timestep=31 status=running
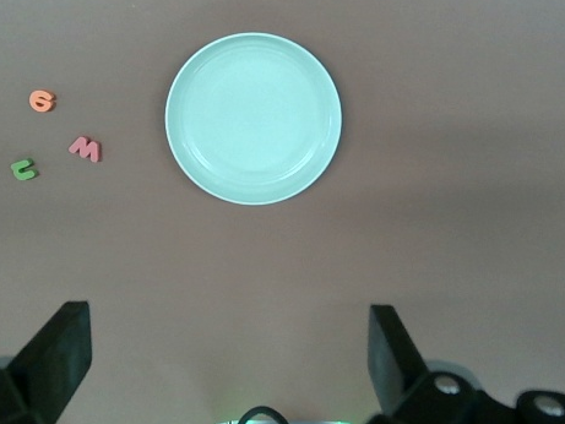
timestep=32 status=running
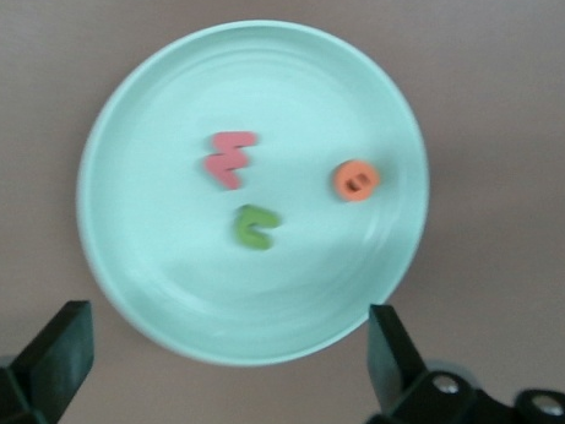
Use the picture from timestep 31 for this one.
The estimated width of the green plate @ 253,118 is 0.20 meters.
